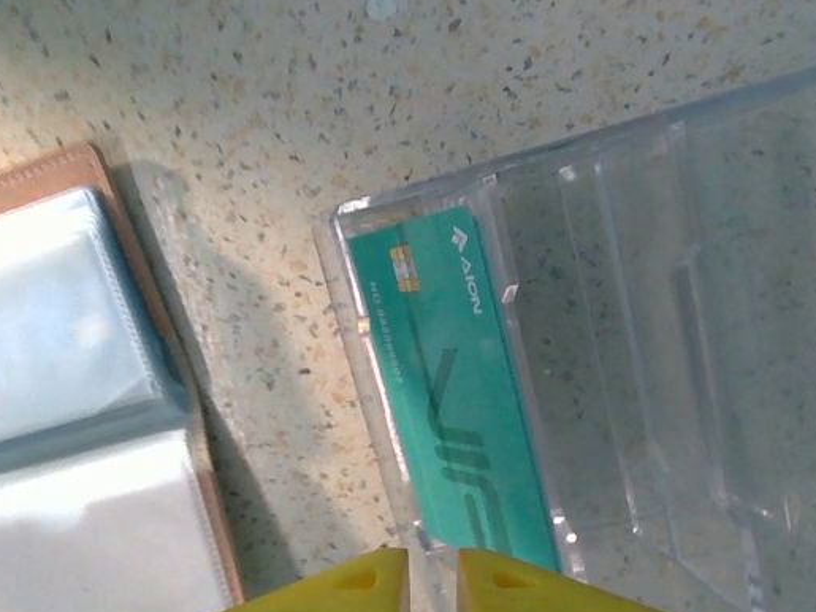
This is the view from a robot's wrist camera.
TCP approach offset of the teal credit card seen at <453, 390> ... 56 millimetres
